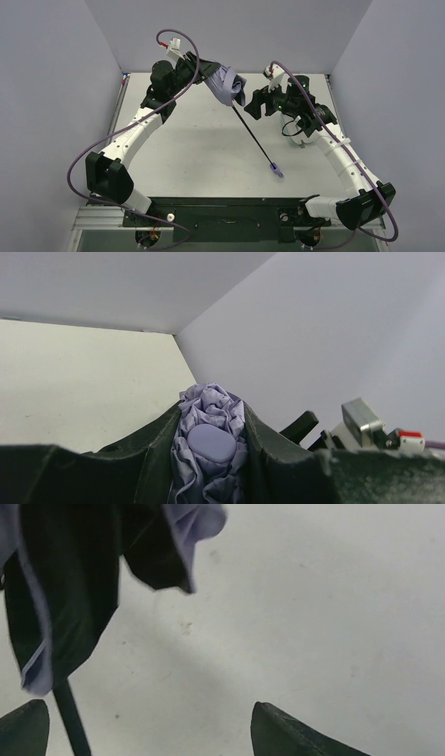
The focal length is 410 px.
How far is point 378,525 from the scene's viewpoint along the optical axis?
51.9 cm

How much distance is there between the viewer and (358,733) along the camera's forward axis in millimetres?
434

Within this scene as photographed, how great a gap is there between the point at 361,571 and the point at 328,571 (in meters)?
0.036

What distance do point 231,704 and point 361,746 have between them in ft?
0.441

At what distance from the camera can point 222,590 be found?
1.617ft

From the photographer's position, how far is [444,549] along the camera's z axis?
50.7 centimetres

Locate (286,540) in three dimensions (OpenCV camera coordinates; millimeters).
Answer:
(73, -105, 515)

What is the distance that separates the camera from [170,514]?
0.128 meters

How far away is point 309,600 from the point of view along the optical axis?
0.487 metres

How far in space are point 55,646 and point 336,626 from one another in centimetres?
39.5

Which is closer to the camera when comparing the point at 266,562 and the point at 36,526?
the point at 36,526

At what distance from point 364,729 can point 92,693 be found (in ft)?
0.959

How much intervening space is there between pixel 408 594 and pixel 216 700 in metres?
0.240

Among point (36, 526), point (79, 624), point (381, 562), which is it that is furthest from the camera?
point (381, 562)

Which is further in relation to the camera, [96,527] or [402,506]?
[402,506]

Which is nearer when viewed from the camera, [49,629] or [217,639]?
[49,629]

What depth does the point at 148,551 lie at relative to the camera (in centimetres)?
14.7

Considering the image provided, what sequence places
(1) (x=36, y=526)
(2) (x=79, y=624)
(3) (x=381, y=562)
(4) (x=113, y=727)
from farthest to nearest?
(3) (x=381, y=562) > (4) (x=113, y=727) > (2) (x=79, y=624) > (1) (x=36, y=526)

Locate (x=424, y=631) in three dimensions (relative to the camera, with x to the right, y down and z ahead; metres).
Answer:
(0.211, 0.003, 0.472)

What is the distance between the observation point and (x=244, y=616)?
48.1 cm

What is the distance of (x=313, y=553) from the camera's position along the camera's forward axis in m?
0.508

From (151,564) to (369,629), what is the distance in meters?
0.369

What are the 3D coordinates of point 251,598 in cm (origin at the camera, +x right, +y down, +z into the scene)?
(3.1, -3.5, 48.9)
